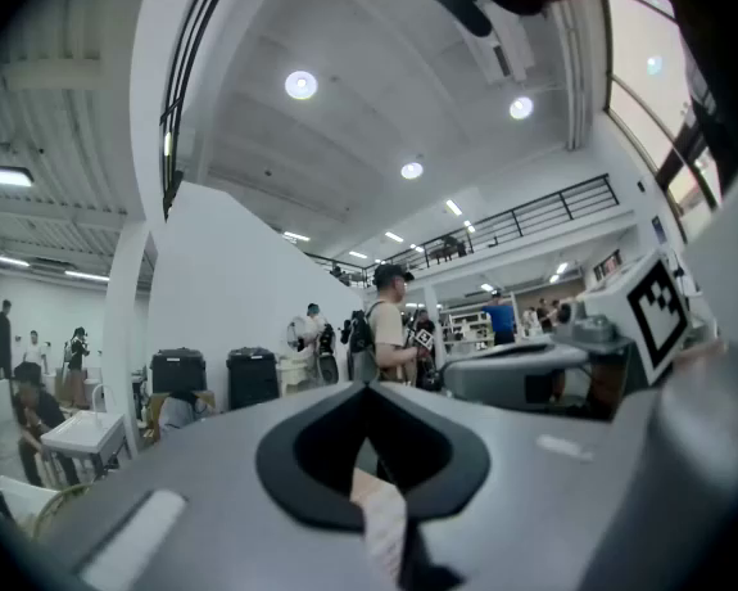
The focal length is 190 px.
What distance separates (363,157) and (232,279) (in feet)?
15.928

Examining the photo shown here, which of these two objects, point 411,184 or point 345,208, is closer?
point 411,184

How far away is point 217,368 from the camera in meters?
2.128

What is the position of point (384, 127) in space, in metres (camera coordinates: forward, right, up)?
(3.974, 0.439, 4.309)

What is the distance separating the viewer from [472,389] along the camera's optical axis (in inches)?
5.15

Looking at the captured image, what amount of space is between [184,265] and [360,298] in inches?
136.47

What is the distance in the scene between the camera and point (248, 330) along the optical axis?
8.454ft

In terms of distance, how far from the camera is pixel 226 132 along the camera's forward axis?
10.646ft

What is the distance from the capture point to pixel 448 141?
425.2cm

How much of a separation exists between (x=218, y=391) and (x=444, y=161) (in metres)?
7.441

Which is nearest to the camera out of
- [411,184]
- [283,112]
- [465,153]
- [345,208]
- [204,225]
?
[204,225]

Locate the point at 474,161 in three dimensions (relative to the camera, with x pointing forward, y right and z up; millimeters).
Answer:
(4738, 3267, 4056)

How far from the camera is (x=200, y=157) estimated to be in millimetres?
2726

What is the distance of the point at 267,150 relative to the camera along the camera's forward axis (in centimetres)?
416.5

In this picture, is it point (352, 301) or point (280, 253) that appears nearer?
point (280, 253)

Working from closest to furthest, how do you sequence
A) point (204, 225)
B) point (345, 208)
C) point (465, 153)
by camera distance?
point (204, 225)
point (465, 153)
point (345, 208)

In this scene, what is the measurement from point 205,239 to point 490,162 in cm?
748.9

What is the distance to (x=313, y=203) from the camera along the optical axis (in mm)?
6483

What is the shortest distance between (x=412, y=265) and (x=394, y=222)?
6.693ft

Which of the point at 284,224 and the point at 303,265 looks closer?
the point at 303,265

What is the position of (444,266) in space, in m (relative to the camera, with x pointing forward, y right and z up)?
(4.845, 1.988, 0.746)

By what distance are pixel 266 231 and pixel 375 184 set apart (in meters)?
4.327

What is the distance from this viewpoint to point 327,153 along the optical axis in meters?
4.622
